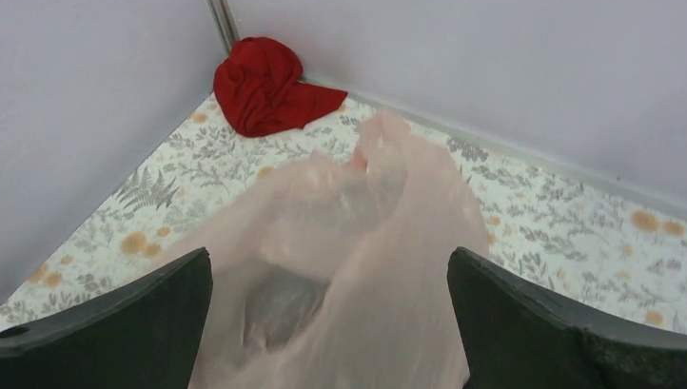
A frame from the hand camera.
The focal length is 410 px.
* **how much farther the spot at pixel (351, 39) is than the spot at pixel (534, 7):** 8.1 inches
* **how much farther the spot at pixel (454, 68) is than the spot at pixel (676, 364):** 25.8 inches
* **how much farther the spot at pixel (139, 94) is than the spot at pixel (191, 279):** 26.2 inches
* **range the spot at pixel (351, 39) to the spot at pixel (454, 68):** 7.8 inches
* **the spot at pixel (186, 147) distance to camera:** 32.2 inches
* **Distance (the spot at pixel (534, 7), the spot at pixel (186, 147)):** 25.4 inches
